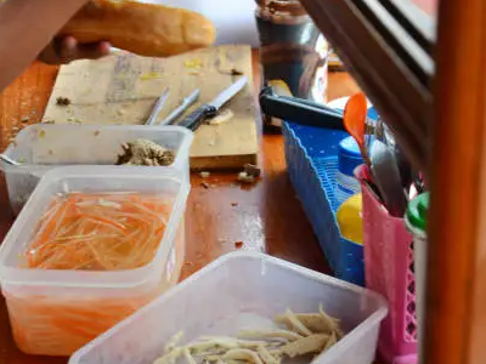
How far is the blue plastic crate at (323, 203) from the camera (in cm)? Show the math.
Opposite edges: (312, 127), (347, 281)
True span across the view: about 21.6 cm
Apparent span = sqrt((347 - 312)^2 + (281 - 127)^2) = 158 px
Focal length: about 820 px
Depth = focal length * true span / apparent span = 820 * 21.6 / 158 = 112.1 cm
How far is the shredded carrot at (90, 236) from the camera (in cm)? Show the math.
Opposite edges: (34, 232), (164, 232)
True span across the view: about 16.5 cm
Apparent span = 164 - 34 = 130 px
Depth = focal length * true span / apparent span = 820 * 16.5 / 130 = 104.1 cm
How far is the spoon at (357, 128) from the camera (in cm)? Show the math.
Opposite edges: (363, 93), (365, 164)
True span across the view: about 8.1 cm
Apparent span = sqrt((365 - 363)^2 + (164 - 93)^2) = 71 px
Depth = focal length * true span / apparent span = 820 * 8.1 / 71 = 93.5 cm
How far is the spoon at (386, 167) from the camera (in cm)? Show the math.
Opposite edges: (378, 119), (401, 216)
True span across the view: about 10.2 cm
Apparent span = sqrt((401 - 378)^2 + (216 - 119)^2) = 100 px
Depth = focal length * true span / apparent span = 820 * 10.2 / 100 = 83.6 cm
